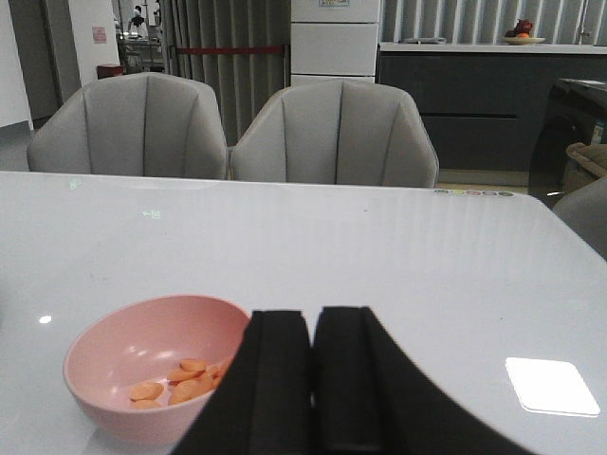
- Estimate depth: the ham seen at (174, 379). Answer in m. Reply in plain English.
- Roughly 0.374 m.
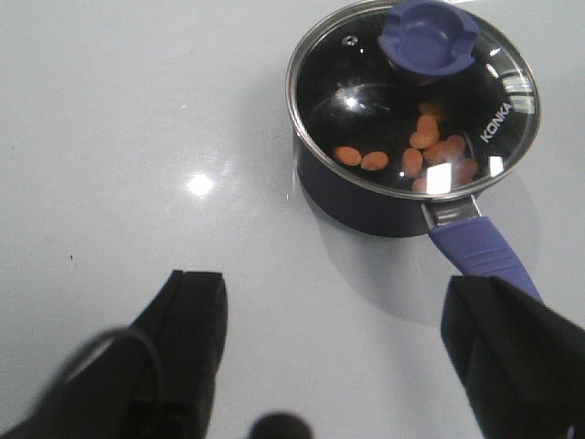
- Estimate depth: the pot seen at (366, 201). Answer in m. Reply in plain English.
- Roughly 0.295 m.
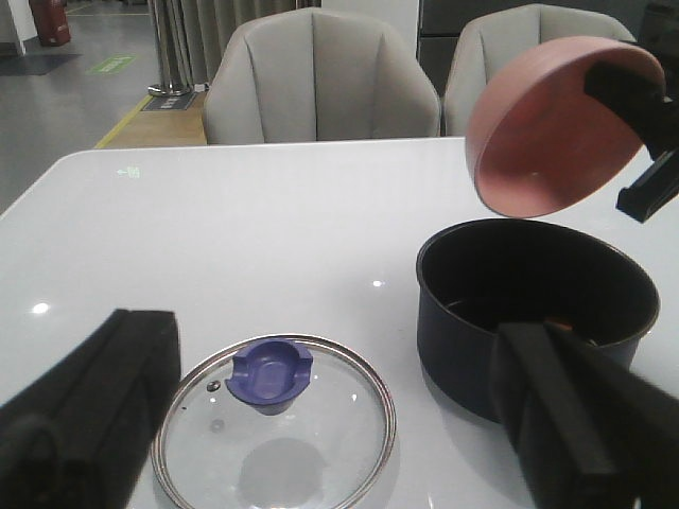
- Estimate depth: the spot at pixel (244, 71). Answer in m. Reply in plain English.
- Roughly 1.077 m.
